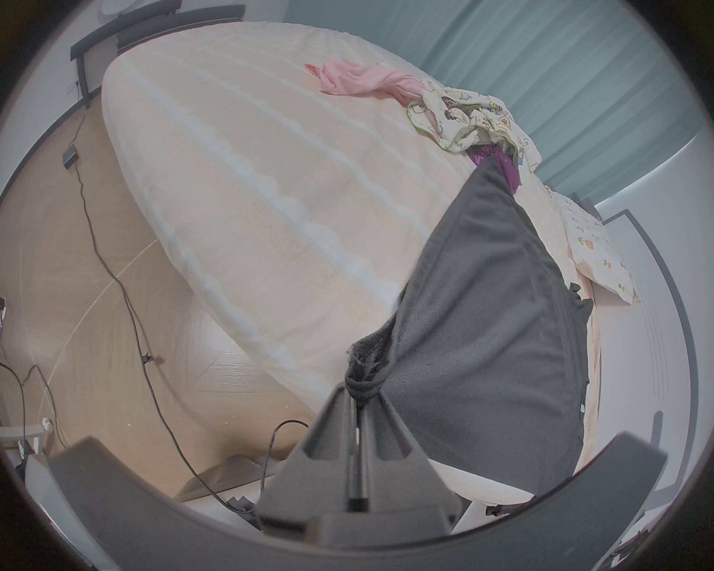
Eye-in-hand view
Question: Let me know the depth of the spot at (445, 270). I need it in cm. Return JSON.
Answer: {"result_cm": 15.1}

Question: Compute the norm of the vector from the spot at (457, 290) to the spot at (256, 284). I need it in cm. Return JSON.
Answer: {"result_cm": 14.6}

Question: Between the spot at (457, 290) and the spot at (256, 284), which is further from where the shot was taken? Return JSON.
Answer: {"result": "spot at (457, 290)"}

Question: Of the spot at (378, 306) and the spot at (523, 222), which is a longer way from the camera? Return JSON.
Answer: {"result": "spot at (523, 222)"}

